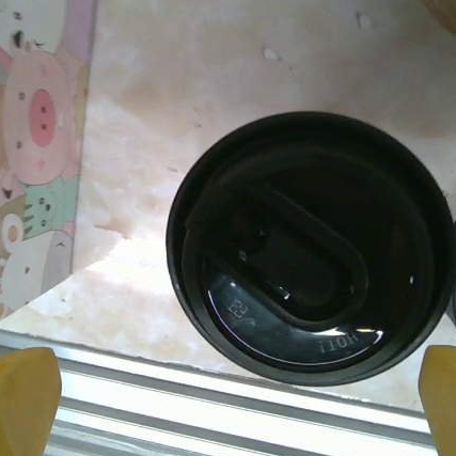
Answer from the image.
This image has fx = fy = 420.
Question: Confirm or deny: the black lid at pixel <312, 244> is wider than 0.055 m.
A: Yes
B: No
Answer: A

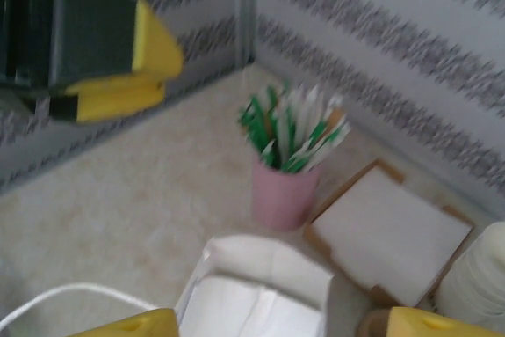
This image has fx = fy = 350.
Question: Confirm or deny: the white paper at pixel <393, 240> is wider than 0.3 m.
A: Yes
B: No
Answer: B

